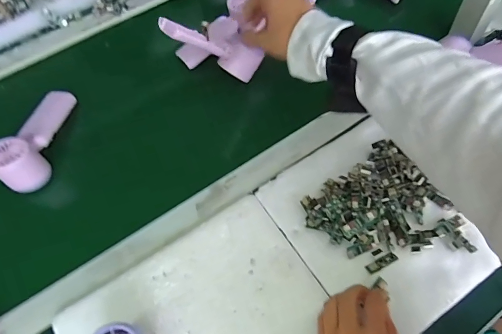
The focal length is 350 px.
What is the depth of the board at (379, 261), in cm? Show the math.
Edge pixels: (367, 271), (395, 254)
True span ≈ 3.8 cm
Span in pixels = √((395 − 367)² + (271 − 254)²) = 33 px
Distance = focal length × true span ÷ span in pixels = 350 × 3.8 ÷ 33 = 40.3 cm
